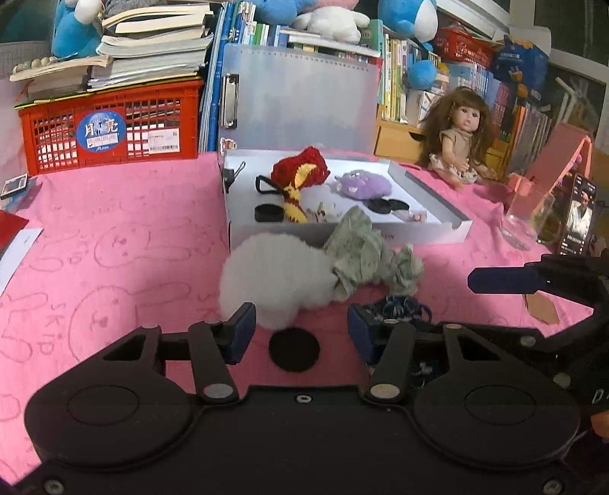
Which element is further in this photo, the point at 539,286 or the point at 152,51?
the point at 152,51

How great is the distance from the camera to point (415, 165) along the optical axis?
0.618 metres

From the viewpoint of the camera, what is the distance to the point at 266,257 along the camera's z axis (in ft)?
0.647

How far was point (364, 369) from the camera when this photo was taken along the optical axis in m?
0.175

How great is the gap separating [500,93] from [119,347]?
1.002m

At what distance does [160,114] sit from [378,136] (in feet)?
1.502

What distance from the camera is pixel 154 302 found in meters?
0.196

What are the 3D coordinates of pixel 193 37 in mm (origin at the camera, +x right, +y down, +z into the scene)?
(-182, -335, 357)

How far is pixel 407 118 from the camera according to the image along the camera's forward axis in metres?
0.641

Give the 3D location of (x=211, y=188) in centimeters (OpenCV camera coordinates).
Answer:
(-12.8, -7.2, 37.8)

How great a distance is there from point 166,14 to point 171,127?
0.211 m

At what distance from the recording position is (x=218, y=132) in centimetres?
48.1

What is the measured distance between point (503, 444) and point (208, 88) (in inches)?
21.85

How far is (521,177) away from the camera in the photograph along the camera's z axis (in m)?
0.434

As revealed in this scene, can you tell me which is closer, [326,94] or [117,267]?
[117,267]

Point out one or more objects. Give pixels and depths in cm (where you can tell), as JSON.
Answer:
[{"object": "clear file case", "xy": [305, 99]}, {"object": "phone", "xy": [581, 213]}, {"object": "doll", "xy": [459, 137], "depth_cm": 55.7}, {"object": "red-yellow knit toy", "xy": [301, 171], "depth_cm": 36.9}, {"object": "green-white crumpled cloth", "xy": [358, 255], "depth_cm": 21.0}, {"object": "black disc", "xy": [294, 349], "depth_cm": 17.9}]

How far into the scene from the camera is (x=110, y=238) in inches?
9.79

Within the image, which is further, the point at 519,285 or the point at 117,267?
the point at 117,267
